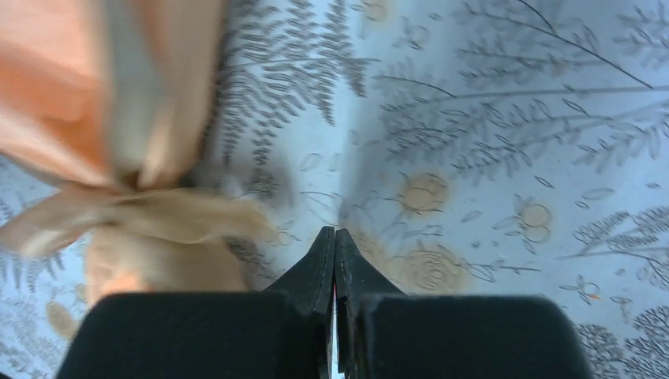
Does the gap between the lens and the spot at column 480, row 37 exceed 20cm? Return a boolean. false
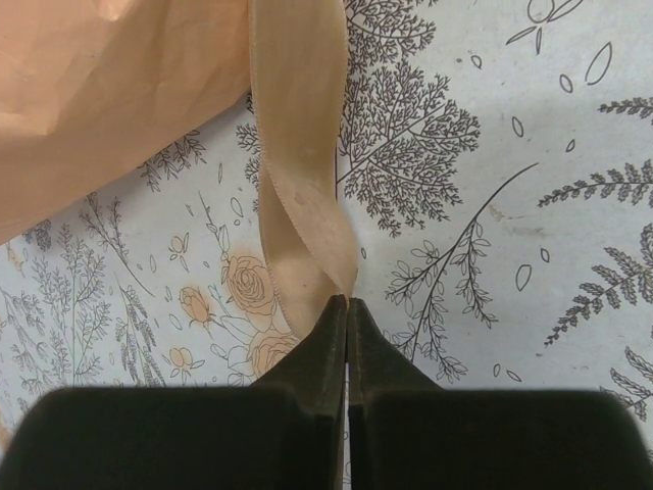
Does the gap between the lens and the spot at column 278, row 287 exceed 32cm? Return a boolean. false
